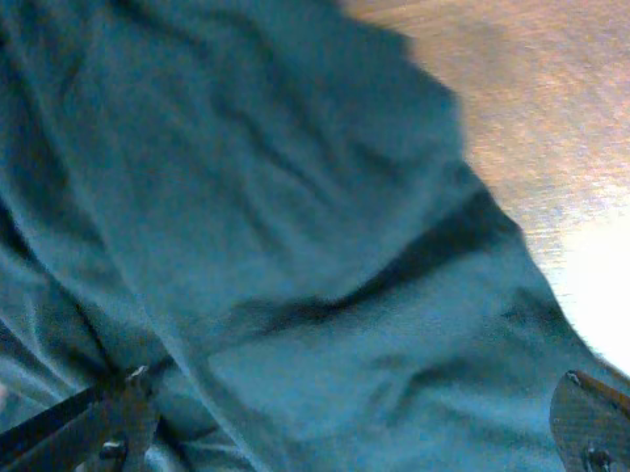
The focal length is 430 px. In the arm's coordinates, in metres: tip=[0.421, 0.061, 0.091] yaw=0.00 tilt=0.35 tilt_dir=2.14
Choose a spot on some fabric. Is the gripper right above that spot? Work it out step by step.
Fabric: at (223, 223)
Spot straight below the gripper: (396, 283)
Gap right in the picture: about -0.083 m
Gap up in the picture: about 0.024 m
Picture right, in the arm's axes = (cos(yaw), sin(yaw)) = (cos(0.00), sin(0.00)) = (1.000, 0.000)
Picture up, in the arm's axes = (-sin(yaw), cos(yaw)) = (0.000, 1.000)
Move = gap right * picture right + gap up * picture up = -0.083 * (1.000, 0.000) + 0.024 * (0.000, 1.000) = (-0.083, 0.024) m
Goal = tip + move = (0.421, 0.061) + (-0.083, 0.024) = (0.338, 0.085) m
Distance to move = sqrt((-0.083)^2 + 0.024^2) = 0.086 m
Lined up (within 0.02 m)? 0.086 >= 0.02, so no
